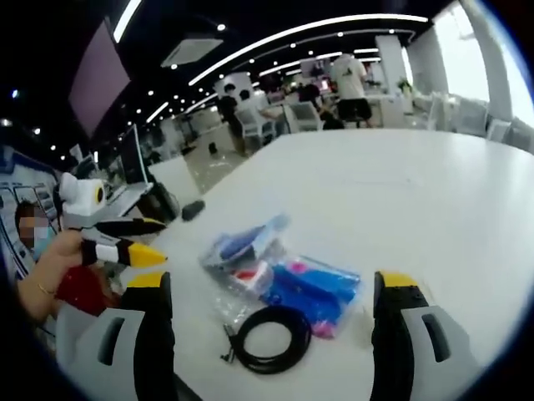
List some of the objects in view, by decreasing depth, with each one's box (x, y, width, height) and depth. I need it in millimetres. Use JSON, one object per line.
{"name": "white office chair", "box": [286, 102, 36, 31], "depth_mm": 2327}
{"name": "black computer mouse", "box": [182, 200, 23, 21], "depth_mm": 541}
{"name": "blue plastic package", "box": [261, 256, 99, 82], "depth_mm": 206}

